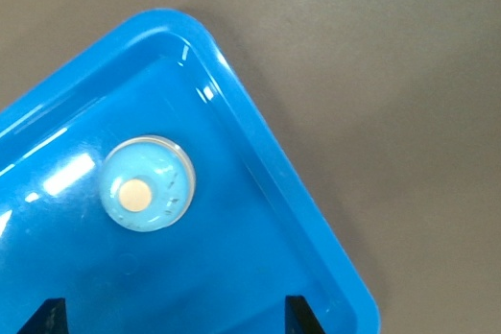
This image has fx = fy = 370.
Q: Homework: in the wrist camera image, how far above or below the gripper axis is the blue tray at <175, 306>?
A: Down: 5.6 cm.
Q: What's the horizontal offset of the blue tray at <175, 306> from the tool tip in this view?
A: Left: 0.7 cm.
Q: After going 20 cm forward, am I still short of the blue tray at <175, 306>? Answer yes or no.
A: No.
